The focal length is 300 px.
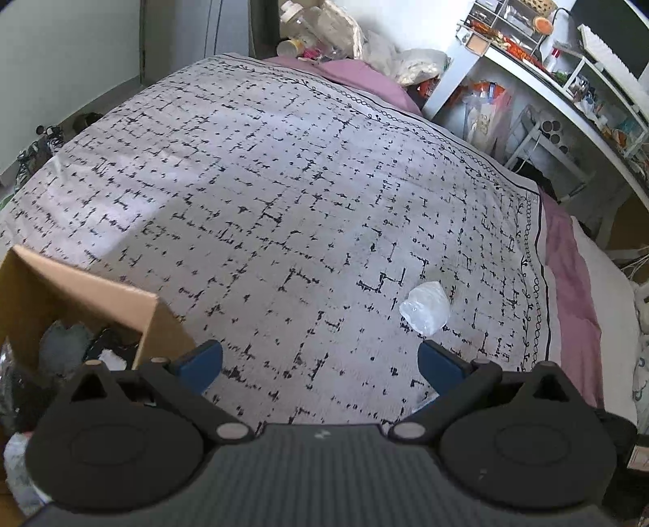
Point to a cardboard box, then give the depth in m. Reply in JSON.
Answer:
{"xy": [82, 291], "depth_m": 0.159}

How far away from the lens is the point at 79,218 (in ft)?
0.844

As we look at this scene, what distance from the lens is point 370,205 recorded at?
0.345 m

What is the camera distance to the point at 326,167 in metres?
0.375

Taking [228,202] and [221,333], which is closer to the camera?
[221,333]

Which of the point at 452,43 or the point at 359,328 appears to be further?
the point at 452,43

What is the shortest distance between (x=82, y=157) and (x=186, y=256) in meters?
0.242

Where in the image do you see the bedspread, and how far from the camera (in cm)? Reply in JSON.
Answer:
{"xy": [263, 182], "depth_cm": 33.5}

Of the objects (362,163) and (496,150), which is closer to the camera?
(362,163)

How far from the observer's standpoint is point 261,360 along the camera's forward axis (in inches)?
8.97

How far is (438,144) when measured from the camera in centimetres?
47.1

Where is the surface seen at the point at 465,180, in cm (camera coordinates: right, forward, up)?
(24.0, 44.9, 15.1)

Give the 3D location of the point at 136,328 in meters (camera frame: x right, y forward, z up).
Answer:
(-0.140, 0.194, -0.044)

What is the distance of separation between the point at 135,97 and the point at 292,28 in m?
0.472

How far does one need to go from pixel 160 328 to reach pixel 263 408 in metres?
0.106

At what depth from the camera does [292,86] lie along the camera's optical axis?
0.468 m

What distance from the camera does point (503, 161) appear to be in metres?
0.804

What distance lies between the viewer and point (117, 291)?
0.145 metres

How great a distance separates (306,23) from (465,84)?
451mm
